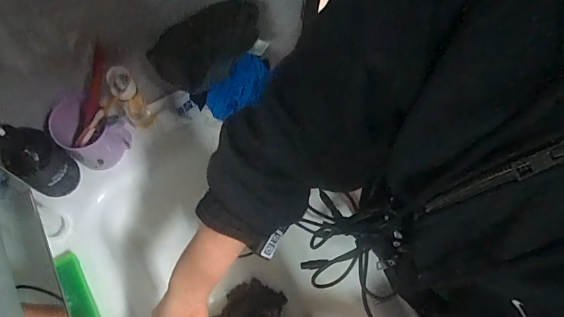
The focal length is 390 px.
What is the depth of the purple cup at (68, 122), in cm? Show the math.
Opposite edges: (50, 110), (124, 156)
Real span ≈ 14.0 cm
Span in pixels = √((124 − 50)² + (156 − 110)²) = 87 px
Depth = focal length × real span / span in pixels = 390 × 14.0 / 87 = 62.8 cm
